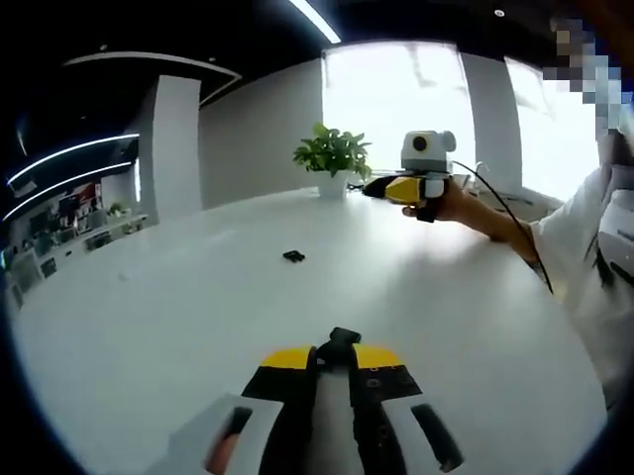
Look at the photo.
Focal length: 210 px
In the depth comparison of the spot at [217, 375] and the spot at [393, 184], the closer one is the spot at [217, 375].
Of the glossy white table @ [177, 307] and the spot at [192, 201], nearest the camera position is the glossy white table @ [177, 307].
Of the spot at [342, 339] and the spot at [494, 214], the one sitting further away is the spot at [494, 214].
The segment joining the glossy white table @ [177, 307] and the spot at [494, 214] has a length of 19.9 in.
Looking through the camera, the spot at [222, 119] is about 102.2 in away.
